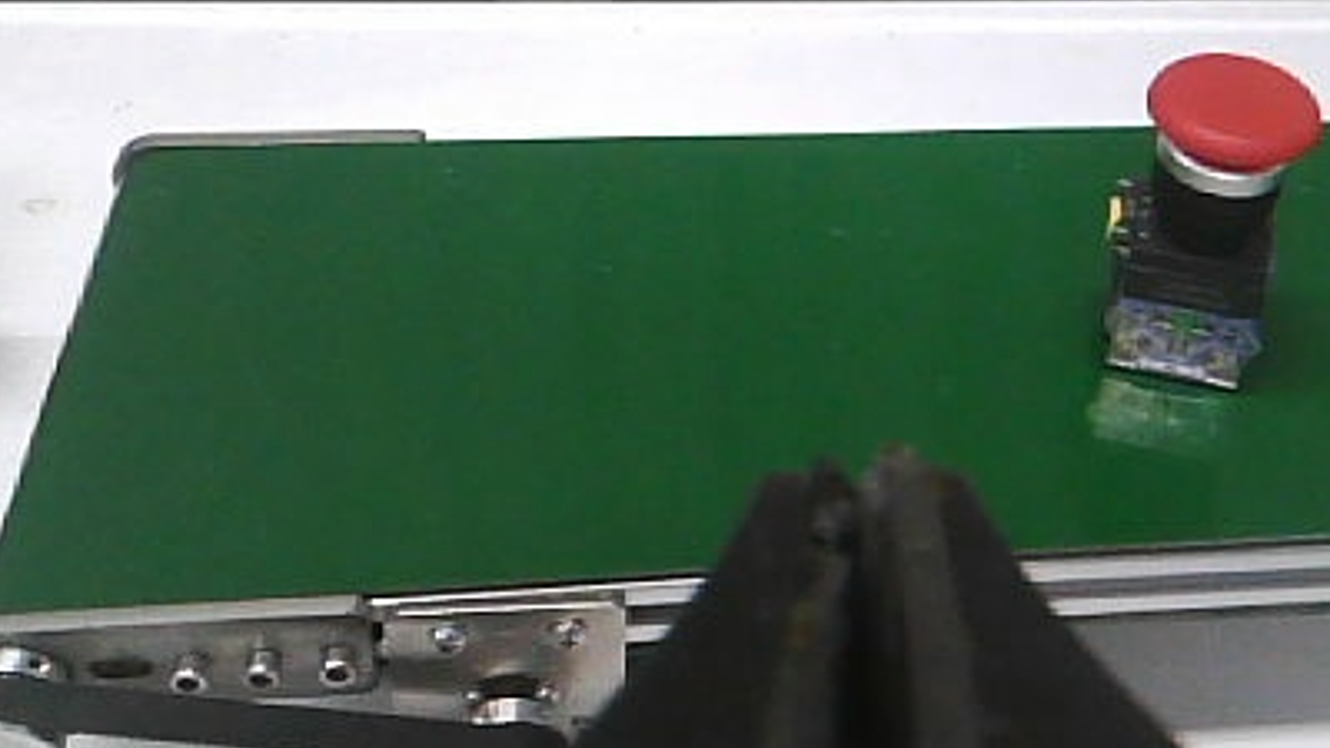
Do you know how wide the red button is, in meters?
0.038 m.

For this image, determine the depth of the red button. [meters]
0.367 m.

